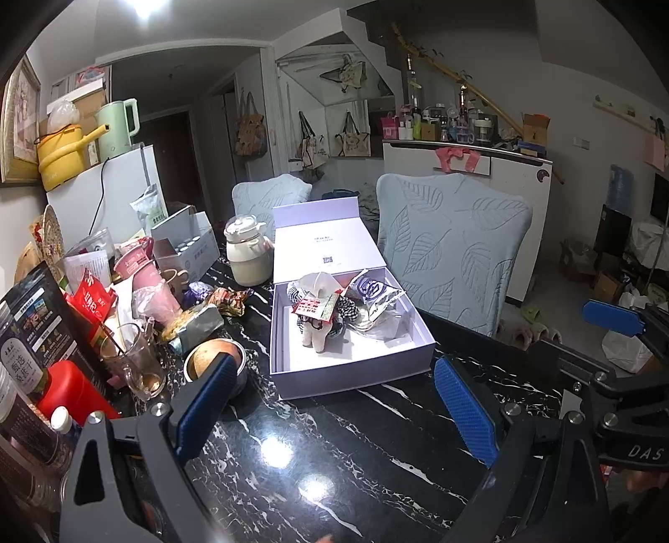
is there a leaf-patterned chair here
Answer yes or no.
yes
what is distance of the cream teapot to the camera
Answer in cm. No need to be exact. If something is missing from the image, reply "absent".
54 centimetres or so.
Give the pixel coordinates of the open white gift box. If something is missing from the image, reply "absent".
[351, 371]
